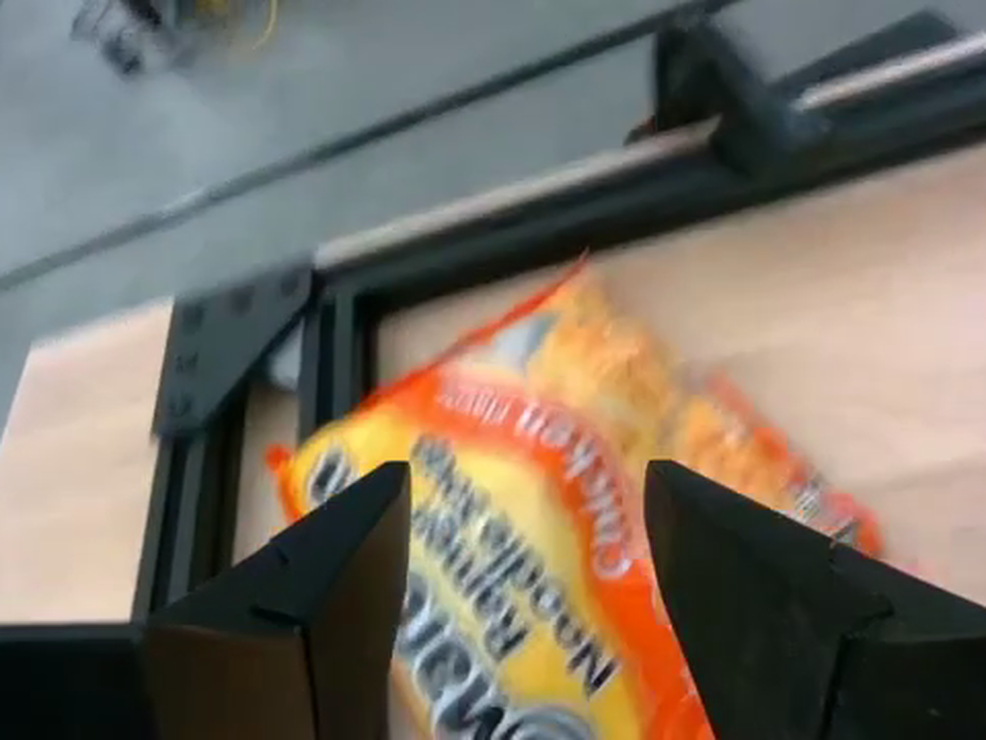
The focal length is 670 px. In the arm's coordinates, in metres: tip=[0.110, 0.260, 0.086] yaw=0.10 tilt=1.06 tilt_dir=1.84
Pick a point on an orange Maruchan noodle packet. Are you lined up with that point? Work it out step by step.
Orange Maruchan noodle packet: at (623, 412)
Where the gripper would land, going straight down: (578, 601)
Gap right in the image ≈ 0.018 m
Gap up in the image ≈ 0.045 m
Image right, in the arm's axes = (cos(yaw), sin(yaw)) = (cos(0.10), sin(0.10)) = (0.995, 0.100)
Image up, in the arm's axes = (-sin(yaw), cos(yaw)) = (-0.100, 0.995)
Move = gap right · image right + gap up · image up = 0.018 · (0.995, 0.100) + 0.045 · (-0.100, 0.995) = (0.013, 0.047) m
New position = tip + move = (0.110, 0.260) + (0.013, 0.047) = (0.123, 0.307) m
Length of the move = √(0.013² + 0.047²) = 0.049 m
Lined up (within 0.02 m)? 0.049 ≥ 0.02, so no
